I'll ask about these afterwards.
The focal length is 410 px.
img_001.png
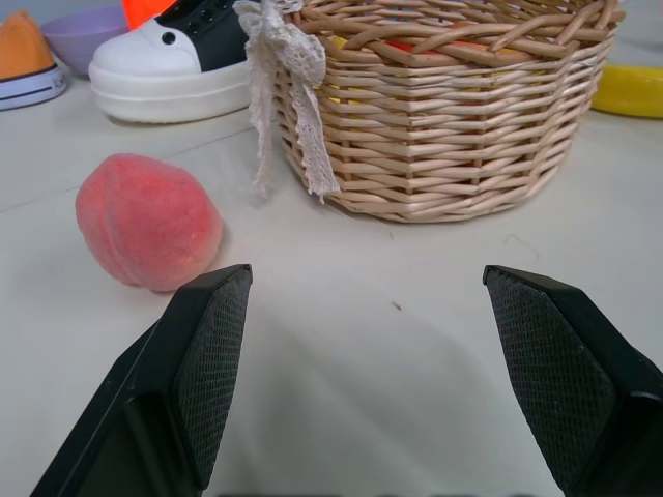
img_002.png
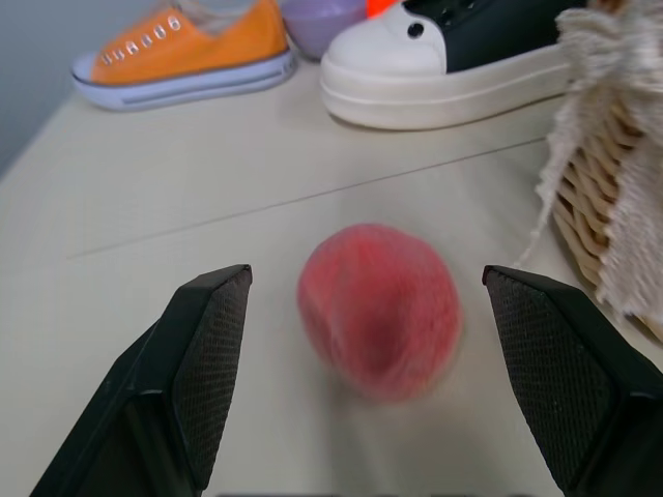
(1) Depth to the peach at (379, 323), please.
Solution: 13.5 centimetres
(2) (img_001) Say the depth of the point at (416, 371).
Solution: 16.0 centimetres
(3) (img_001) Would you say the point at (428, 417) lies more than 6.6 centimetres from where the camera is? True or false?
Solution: true
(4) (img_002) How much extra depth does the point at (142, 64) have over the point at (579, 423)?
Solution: 36.8 centimetres
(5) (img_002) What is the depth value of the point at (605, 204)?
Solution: 14.4 centimetres
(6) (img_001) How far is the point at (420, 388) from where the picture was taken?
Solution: 15.4 centimetres
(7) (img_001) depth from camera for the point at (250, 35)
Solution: 19.9 centimetres
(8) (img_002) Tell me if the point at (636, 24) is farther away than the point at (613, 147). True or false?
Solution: false
